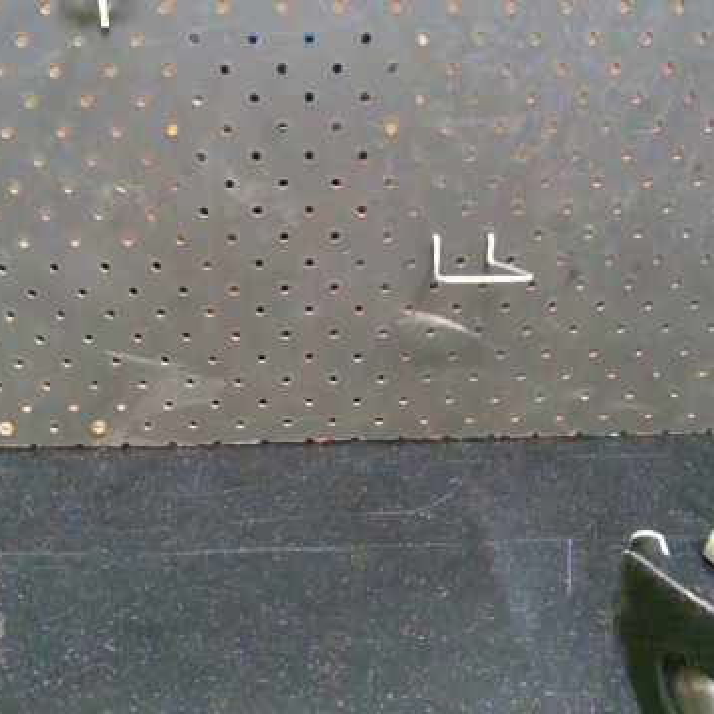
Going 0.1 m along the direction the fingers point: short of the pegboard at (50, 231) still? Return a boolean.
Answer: true
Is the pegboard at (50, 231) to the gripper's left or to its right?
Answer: left
